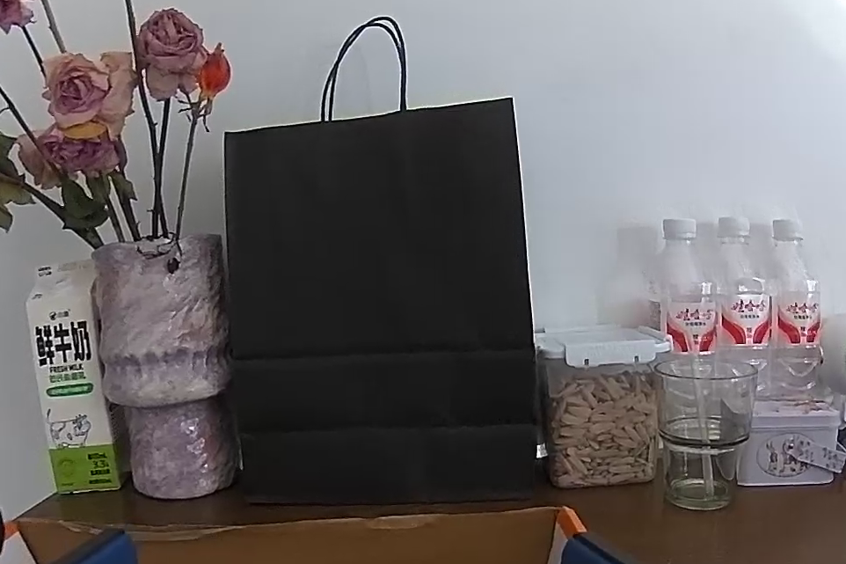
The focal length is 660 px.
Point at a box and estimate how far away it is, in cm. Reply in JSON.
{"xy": [782, 427], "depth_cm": 45.9}
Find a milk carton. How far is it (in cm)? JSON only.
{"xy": [59, 307], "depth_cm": 59.2}
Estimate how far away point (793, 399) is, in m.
0.490
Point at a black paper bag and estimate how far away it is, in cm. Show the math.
Pixel: (376, 236)
Edge pixels: (228, 265), (525, 254)
Size in the image = sqrt((525 - 228)^2 + (265 - 254)^2) = 297 px
Physical size: about 24.4 cm
Depth = focal length * physical size / size in the image = 660 * 24.4 / 297 = 54.2 cm
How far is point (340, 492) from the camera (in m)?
0.553
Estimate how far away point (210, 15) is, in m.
0.596
